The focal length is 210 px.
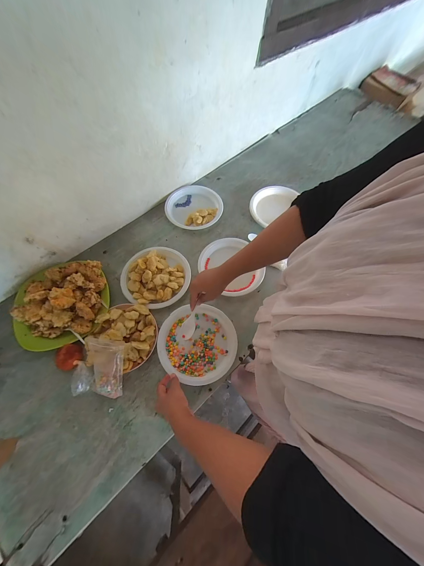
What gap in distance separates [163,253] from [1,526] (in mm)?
682

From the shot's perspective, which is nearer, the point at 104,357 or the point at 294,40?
the point at 104,357

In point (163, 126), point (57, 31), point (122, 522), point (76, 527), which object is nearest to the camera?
point (57, 31)

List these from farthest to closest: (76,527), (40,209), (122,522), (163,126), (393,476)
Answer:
(122,522) > (163,126) > (40,209) > (76,527) > (393,476)

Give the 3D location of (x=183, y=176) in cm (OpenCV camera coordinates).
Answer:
(-10.6, -39.6, 77.0)

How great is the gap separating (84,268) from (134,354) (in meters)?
0.280

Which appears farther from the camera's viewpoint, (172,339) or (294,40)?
(294,40)

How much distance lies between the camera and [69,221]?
0.586m

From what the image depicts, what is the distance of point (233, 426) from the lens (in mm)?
1147

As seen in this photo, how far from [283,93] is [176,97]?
56.8 cm

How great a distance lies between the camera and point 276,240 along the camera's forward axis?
40.8 cm

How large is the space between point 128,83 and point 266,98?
1.967 ft

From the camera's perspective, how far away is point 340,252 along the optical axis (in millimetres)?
201

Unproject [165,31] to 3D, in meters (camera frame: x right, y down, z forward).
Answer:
(-0.094, -0.509, 0.421)

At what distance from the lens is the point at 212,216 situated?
748 millimetres

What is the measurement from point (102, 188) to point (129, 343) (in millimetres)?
428

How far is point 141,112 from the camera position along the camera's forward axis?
507mm

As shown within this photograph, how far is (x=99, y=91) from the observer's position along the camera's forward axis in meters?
0.426

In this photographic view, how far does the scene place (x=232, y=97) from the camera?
2.222 feet

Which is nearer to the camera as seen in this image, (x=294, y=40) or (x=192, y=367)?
(x=192, y=367)

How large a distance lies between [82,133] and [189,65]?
30.9 cm

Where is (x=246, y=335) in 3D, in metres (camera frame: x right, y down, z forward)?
(0.098, 0.149, 0.585)

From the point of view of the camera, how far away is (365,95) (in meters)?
1.161
